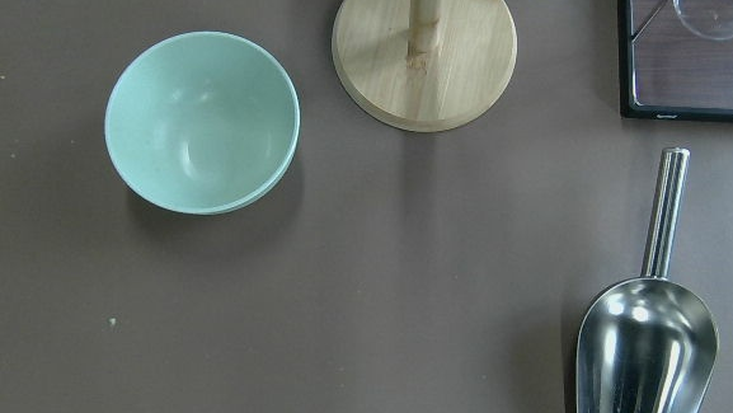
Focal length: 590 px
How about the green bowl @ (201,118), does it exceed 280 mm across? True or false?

False.

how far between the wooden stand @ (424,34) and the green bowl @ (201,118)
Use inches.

The distance is about 7.2 in.

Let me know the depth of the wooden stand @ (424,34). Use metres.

Approximately 0.444 m.

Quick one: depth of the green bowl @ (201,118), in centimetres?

45.3 cm, roughly.

